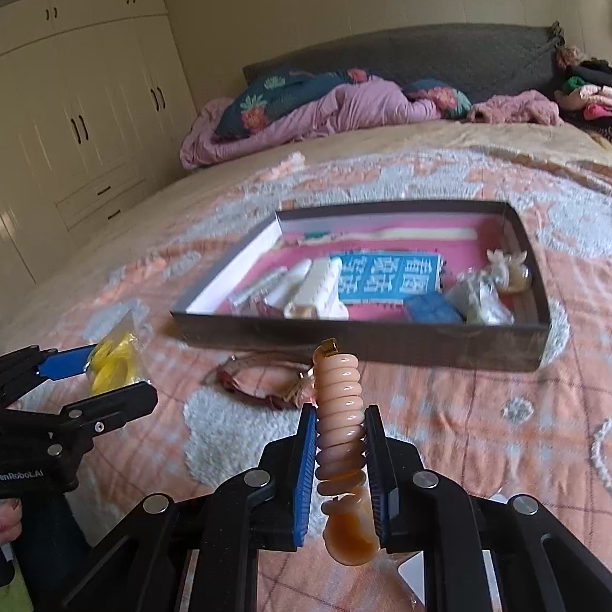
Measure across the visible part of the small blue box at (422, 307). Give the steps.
Real size: about 3.5 cm
Edge pixels: (404, 307), (454, 308)
Size in pixels = sqrt((454 - 404)^2 + (308 - 307)^2) = 50 px
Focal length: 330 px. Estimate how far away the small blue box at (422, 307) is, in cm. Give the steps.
Distance = focal length * real size / size in pixels = 330 * 3.5 / 50 = 23.1 cm
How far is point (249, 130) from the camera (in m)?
1.342
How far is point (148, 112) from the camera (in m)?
1.874
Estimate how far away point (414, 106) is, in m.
1.211
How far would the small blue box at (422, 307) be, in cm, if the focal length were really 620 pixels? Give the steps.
Distance = focal length * real size / size in pixels = 620 * 3.5 / 50 = 43.4 cm
